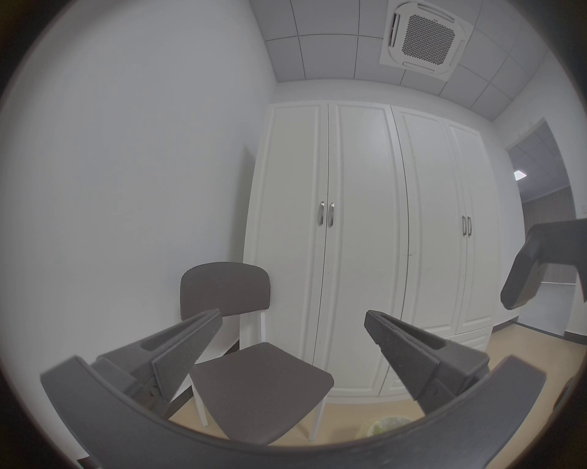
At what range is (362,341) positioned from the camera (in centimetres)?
62.8

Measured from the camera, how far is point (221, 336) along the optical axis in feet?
2.788

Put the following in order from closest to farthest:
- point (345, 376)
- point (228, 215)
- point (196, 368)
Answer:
point (196, 368), point (345, 376), point (228, 215)

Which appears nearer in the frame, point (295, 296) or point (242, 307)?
point (242, 307)

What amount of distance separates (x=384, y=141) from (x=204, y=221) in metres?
1.054

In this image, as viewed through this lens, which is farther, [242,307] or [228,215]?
[228,215]

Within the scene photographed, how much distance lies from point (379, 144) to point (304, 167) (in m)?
0.425

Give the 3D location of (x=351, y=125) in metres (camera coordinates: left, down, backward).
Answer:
(-0.328, -0.616, -0.745)

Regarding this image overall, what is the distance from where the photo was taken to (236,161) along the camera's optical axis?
1016mm

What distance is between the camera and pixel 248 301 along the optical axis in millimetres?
605

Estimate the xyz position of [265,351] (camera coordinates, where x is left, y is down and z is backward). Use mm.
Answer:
(116, 488, -566)

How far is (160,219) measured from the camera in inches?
20.94

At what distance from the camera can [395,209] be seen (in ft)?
2.189

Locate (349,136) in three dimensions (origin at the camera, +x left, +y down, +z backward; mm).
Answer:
(-303, -532, -742)

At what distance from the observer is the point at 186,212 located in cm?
66.1

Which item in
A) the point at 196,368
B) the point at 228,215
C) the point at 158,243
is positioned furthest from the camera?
the point at 228,215

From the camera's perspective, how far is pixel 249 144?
1.151m

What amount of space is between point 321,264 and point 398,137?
32.08 inches

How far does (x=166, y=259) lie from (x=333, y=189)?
814 millimetres

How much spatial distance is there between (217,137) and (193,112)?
8.54 inches

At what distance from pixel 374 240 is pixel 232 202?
87.1cm

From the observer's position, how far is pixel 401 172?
675 millimetres

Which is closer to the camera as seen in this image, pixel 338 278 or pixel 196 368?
pixel 196 368
